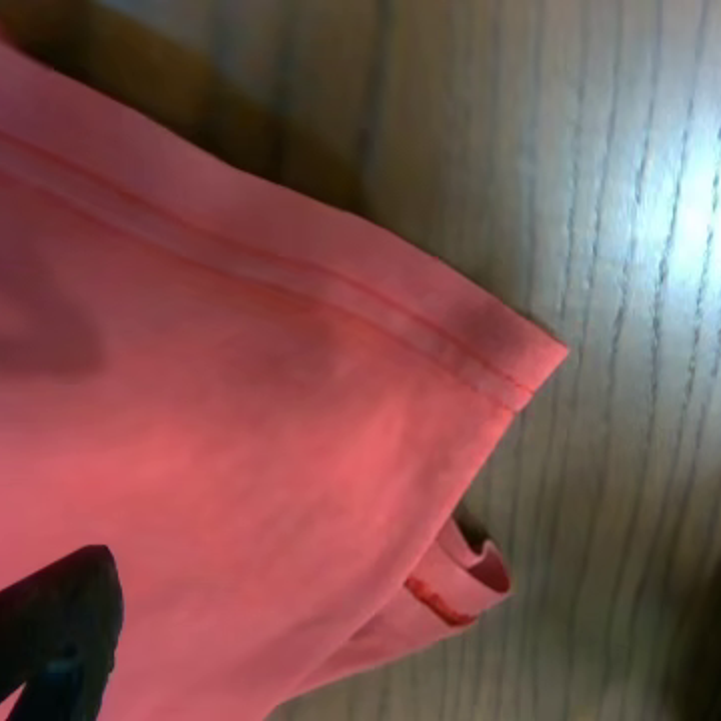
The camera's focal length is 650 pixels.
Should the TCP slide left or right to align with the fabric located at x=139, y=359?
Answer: left
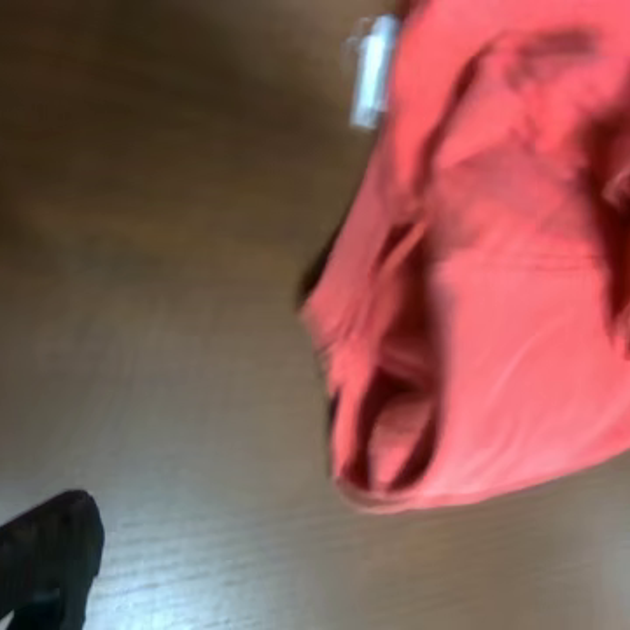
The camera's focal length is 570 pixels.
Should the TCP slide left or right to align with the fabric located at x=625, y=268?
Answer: right
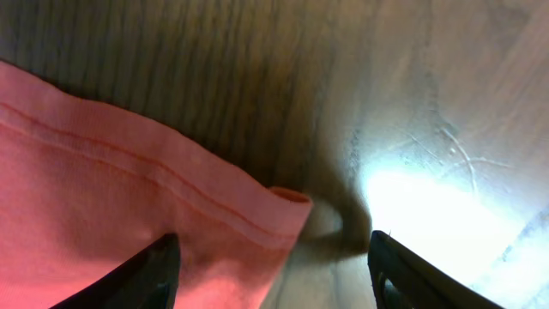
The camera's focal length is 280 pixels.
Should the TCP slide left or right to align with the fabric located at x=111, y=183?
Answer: left
